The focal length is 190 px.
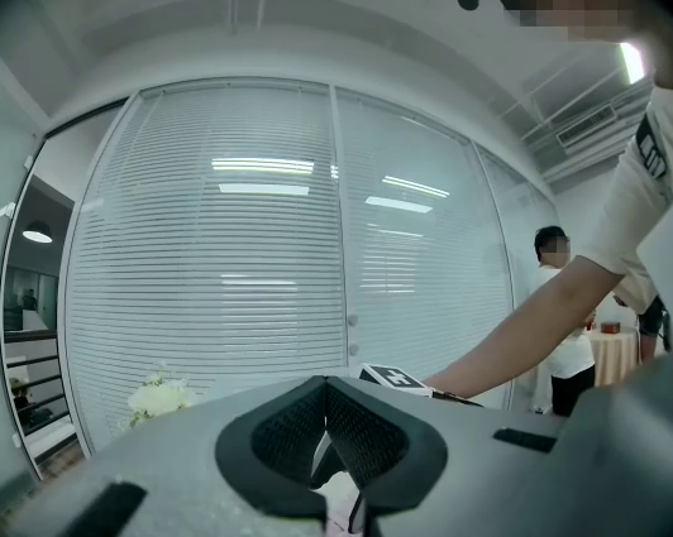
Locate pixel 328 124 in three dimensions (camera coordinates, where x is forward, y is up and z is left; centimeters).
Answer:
(78.7, 67.8, 3.0)

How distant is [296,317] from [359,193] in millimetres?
537

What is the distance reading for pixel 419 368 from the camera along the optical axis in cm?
68.7

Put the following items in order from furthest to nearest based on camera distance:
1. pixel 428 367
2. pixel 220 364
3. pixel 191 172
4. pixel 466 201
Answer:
pixel 466 201
pixel 428 367
pixel 191 172
pixel 220 364

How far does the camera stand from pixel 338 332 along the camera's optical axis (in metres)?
0.615

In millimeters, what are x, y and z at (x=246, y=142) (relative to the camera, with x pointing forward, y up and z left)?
(656, 522, 356)

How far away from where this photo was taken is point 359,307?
658 mm

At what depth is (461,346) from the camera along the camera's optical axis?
2.522 ft

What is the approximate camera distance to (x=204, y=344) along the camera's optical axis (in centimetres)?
48.4

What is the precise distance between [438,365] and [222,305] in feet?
2.880

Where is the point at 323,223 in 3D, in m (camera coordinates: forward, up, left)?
(0.676, 0.164, 0.047)

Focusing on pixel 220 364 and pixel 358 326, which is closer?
pixel 220 364

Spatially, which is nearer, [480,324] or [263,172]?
[263,172]

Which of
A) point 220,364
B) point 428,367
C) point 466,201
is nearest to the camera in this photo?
point 220,364

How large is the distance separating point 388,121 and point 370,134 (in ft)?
0.697

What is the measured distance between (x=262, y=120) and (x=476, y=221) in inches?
47.40

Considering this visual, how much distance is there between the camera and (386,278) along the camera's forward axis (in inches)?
27.98

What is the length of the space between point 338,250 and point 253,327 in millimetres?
384

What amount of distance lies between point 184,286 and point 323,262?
46.7cm

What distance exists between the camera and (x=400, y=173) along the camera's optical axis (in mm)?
846

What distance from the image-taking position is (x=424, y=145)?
96.2cm

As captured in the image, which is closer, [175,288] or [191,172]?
[175,288]

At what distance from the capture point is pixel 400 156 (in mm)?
877
